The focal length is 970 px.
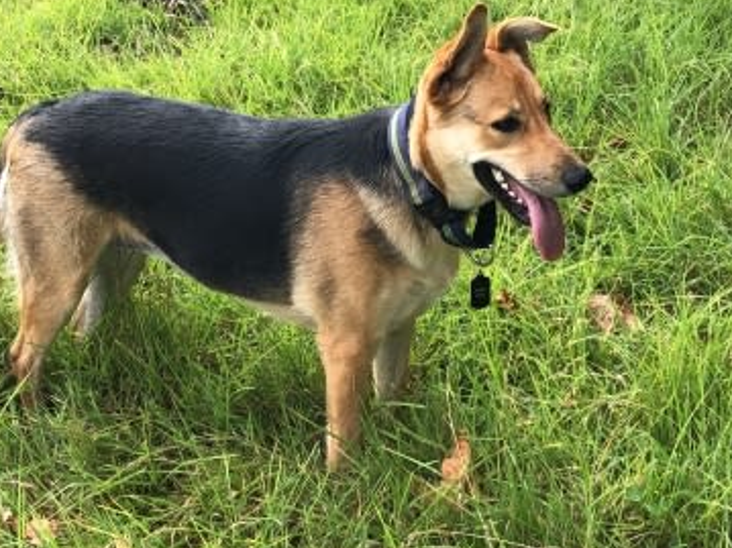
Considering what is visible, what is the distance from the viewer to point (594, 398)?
2910mm

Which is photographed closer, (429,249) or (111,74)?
(429,249)

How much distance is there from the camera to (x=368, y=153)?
9.13 feet

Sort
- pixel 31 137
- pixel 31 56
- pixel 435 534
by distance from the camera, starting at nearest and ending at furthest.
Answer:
pixel 435 534, pixel 31 137, pixel 31 56

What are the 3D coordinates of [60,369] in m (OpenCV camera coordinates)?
(-1.04, 0.32, 3.34)

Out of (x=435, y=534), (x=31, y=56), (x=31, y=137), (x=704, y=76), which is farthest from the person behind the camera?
(x=31, y=56)

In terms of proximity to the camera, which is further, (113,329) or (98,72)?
(98,72)

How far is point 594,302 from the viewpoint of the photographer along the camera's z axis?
3.24 metres

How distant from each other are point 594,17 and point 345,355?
102 inches

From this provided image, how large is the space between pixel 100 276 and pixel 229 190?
2.55 ft

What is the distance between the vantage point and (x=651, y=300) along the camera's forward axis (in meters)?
3.25

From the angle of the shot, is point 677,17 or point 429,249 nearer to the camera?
point 429,249

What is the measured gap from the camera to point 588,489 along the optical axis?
255cm

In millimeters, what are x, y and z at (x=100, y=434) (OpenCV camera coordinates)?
(-803, 486, 2973)

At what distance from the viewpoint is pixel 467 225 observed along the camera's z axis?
2750 millimetres

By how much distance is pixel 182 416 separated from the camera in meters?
3.06

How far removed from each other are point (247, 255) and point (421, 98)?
2.37 ft

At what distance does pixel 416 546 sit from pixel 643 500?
594 mm

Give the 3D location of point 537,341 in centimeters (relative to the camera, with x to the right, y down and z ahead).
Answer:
(56, 22, 317)

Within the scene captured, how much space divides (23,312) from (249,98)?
1660mm

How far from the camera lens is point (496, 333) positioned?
319 centimetres

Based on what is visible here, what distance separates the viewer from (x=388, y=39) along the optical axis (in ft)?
15.6

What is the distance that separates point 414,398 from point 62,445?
3.58 ft
